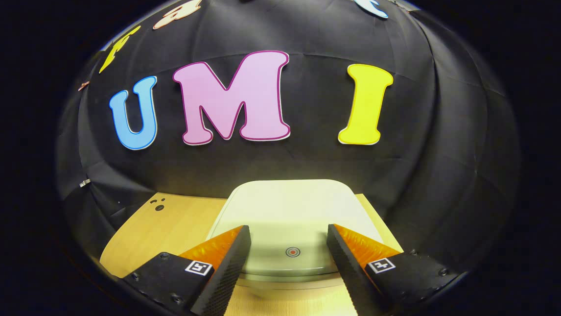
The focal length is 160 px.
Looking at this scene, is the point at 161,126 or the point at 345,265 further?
the point at 161,126

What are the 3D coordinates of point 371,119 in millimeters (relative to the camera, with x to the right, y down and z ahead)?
(284, -141, 421)

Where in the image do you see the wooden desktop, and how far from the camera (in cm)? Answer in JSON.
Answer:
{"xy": [168, 226], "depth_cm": 47.4}

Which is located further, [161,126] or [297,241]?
[161,126]

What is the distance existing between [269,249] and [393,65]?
61.1 cm

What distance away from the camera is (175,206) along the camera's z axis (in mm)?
618

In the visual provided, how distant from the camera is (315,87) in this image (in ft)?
1.250

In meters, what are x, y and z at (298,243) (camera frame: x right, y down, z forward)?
(0.018, 0.100, 0.139)

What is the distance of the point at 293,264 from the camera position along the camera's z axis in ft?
0.372

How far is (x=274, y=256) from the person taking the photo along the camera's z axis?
12.4cm

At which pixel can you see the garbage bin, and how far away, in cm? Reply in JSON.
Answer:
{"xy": [287, 280], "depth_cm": 10.1}

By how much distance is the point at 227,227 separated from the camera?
16.6cm

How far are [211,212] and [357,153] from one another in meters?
0.631

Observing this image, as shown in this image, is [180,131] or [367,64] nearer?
[367,64]

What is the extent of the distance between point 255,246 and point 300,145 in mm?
378

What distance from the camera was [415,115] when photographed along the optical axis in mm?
400

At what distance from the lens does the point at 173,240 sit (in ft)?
1.305

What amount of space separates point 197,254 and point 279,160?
0.431 metres

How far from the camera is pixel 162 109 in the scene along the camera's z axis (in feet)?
1.290
